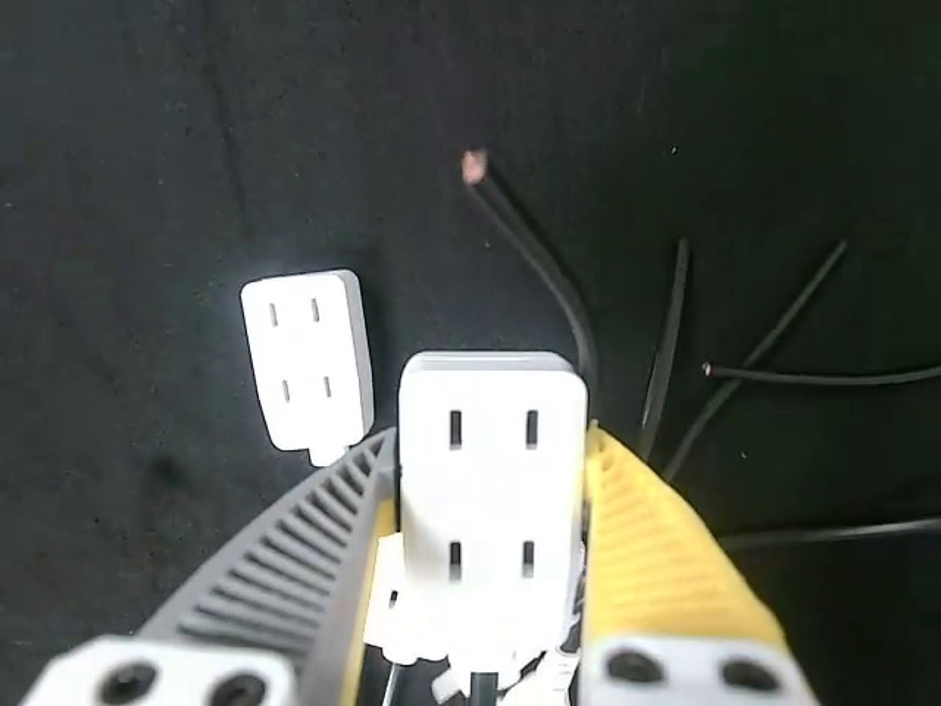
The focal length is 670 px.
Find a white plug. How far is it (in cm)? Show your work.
Location: (305, 324)
Edges: (254, 378), (369, 361)
Size in the image = √((369 − 254)² + (378 − 361)²) = 116 px
Actual size ≈ 3.2 cm
Distance from the camera = focal length × actual size / size in the image = 670 × 3.2 / 116 = 18.5 cm
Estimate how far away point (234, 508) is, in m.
0.211
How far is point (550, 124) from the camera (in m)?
0.183
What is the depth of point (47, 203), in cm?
19.7
